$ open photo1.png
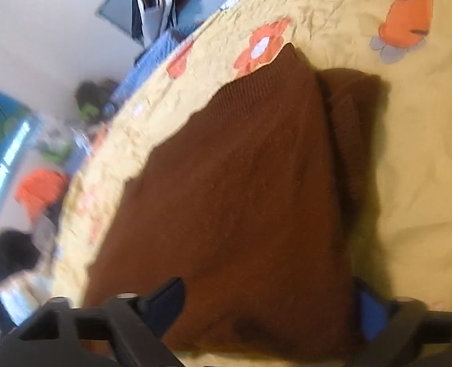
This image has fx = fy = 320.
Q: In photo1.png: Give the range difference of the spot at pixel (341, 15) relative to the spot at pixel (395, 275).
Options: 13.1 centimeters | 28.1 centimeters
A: 13.1 centimeters
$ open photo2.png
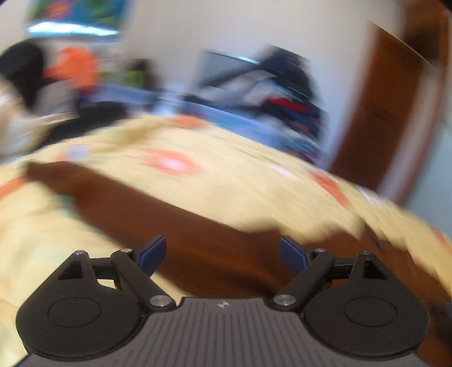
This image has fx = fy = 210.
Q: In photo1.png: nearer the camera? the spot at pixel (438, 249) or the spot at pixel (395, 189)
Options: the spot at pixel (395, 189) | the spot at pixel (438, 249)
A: the spot at pixel (438, 249)
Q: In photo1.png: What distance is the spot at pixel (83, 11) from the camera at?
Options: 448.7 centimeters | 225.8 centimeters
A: 225.8 centimeters
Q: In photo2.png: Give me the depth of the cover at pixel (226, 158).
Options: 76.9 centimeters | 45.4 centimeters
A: 45.4 centimeters
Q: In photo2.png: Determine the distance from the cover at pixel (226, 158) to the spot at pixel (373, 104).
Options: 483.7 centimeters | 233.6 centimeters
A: 233.6 centimeters
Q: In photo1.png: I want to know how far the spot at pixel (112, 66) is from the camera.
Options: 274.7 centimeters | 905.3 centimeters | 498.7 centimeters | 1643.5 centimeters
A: 274.7 centimeters
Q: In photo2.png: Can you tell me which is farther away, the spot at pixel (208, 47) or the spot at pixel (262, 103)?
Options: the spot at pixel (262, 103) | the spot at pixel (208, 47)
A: the spot at pixel (208, 47)
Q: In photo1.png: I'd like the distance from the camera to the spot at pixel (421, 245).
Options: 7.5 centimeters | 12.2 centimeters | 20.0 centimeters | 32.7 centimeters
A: 12.2 centimeters
